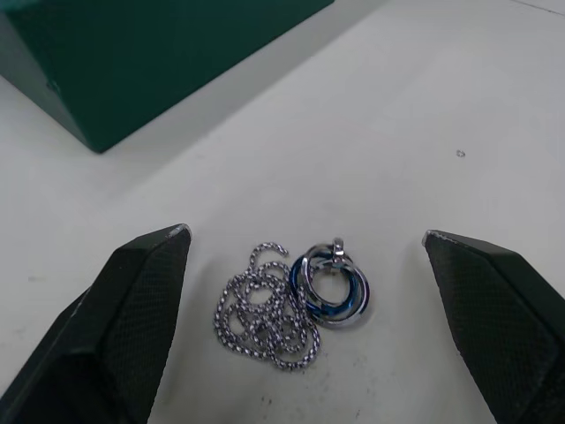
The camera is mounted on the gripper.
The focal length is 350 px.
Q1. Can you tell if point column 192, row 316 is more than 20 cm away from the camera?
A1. No.

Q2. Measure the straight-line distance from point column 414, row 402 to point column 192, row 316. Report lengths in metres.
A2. Somewhere around 0.068 m.

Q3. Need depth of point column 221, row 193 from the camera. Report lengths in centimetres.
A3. Estimated at 13.3 cm.

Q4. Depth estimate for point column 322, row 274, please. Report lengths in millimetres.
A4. 112 mm, roughly.

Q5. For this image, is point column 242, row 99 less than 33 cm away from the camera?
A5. Yes.

